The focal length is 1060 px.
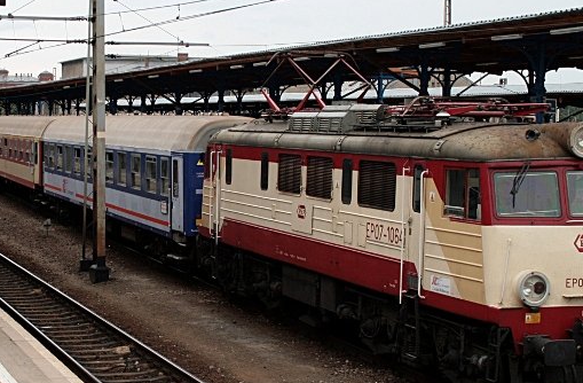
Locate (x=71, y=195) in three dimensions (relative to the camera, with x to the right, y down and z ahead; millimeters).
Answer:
(-6425, 121, 30481)

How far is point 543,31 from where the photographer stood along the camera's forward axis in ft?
65.6

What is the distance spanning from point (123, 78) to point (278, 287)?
21.8m

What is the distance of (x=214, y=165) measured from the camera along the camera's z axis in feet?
65.0

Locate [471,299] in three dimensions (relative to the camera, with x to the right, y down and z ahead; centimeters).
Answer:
(199, 120, 1201)

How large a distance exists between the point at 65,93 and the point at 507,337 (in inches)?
1616

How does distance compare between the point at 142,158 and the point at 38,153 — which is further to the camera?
the point at 38,153

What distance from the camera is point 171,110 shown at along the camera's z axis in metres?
48.6

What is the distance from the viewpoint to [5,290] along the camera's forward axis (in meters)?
20.8

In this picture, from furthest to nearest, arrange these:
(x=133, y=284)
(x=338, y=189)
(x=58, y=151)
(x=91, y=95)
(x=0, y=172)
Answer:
(x=0, y=172) → (x=58, y=151) → (x=91, y=95) → (x=133, y=284) → (x=338, y=189)

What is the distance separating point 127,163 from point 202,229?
19.0 ft

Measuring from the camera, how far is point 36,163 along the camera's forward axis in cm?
3560

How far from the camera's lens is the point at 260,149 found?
17.7 metres

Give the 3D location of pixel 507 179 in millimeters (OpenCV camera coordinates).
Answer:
(2372, -135, 11889)

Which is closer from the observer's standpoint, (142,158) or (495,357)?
(495,357)

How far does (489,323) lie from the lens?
11.9m

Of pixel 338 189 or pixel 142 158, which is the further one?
pixel 142 158

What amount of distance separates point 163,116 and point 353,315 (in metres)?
11.5

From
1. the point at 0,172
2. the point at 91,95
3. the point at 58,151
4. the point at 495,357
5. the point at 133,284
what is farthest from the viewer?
the point at 0,172

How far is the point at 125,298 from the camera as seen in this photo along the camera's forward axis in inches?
807

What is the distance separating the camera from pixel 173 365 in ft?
46.7

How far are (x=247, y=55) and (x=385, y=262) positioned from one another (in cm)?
1658

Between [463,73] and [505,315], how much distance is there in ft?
79.8
